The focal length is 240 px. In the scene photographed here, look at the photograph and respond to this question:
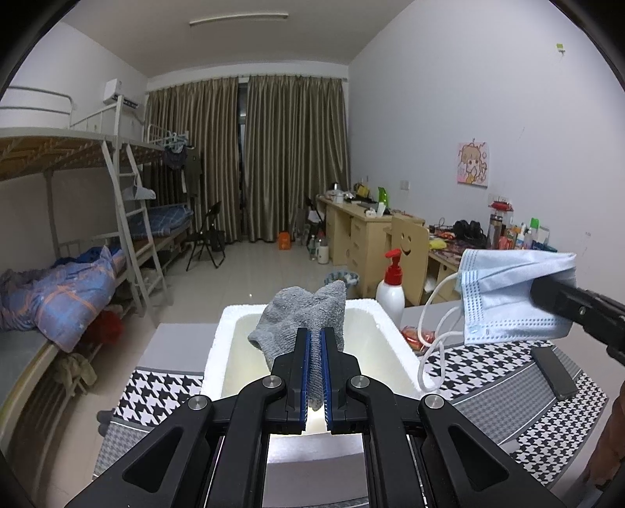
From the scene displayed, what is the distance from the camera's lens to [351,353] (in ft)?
0.882

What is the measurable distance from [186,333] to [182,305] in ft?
5.656

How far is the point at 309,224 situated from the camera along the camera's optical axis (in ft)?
10.465

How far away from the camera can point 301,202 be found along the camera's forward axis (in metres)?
3.621

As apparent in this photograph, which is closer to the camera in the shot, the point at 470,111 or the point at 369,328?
the point at 369,328

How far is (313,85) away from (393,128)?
1832mm

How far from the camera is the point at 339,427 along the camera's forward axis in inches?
2.61

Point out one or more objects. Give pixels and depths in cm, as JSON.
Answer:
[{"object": "grey sock", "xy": [303, 319], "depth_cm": 13.0}, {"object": "open white foam box", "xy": [219, 344], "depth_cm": 19.5}, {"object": "pale blue face mask", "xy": [516, 301], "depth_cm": 10.6}, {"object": "wooden chair", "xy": [408, 246], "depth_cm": 119.0}, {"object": "desk", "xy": [488, 375], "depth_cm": 32.7}]

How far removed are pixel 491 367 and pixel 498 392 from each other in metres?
0.067

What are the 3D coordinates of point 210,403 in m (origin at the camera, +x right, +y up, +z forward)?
(-0.034, -0.043, 0.065)

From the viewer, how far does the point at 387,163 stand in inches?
94.48

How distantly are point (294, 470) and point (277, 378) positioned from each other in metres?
0.085

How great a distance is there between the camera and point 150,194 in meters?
1.480

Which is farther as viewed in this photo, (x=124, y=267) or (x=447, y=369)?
(x=124, y=267)

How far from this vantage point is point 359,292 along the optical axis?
2.084 m

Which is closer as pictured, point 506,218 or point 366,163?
point 506,218

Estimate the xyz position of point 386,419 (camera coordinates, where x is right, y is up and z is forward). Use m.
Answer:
(0.022, -0.044, 0.060)

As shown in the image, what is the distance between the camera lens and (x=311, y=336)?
0.389ft
